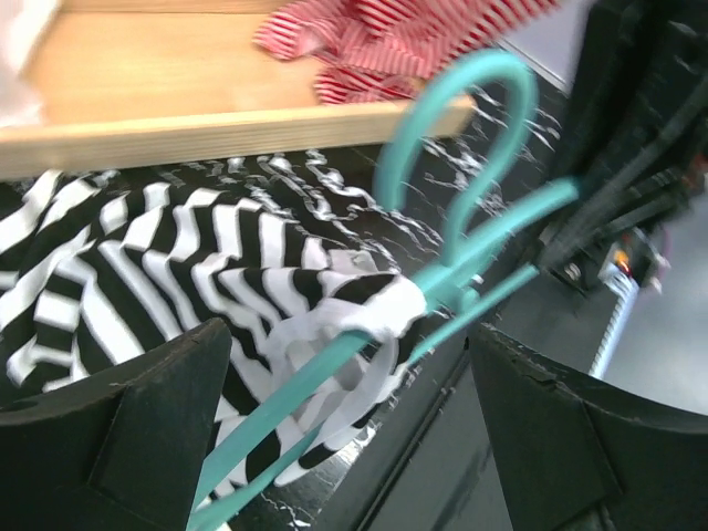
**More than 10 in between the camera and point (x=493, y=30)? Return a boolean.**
true

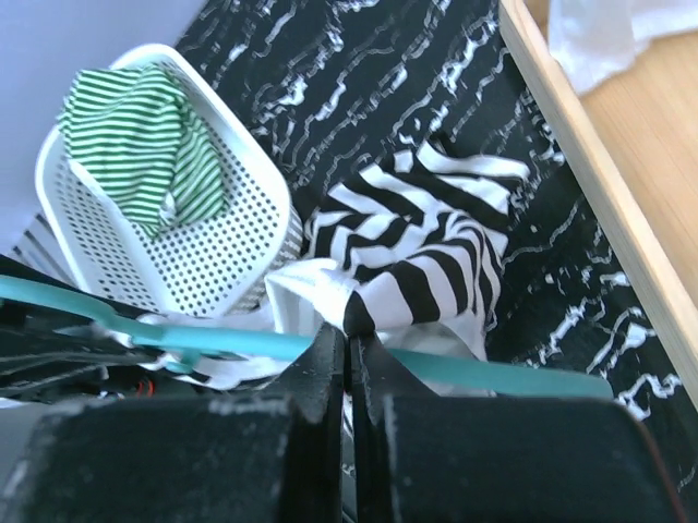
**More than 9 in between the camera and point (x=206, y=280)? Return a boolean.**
true

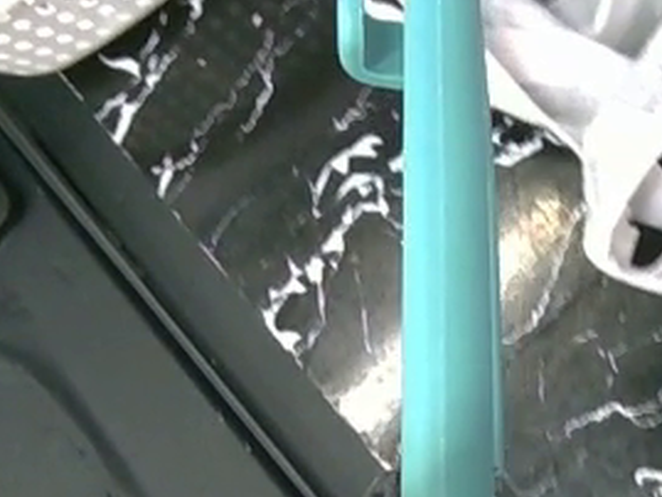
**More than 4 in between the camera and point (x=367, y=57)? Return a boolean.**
true

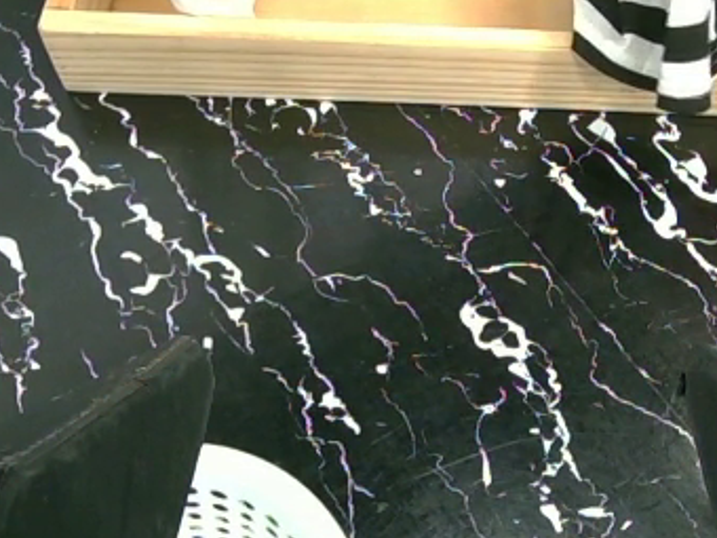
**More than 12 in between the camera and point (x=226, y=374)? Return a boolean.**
true

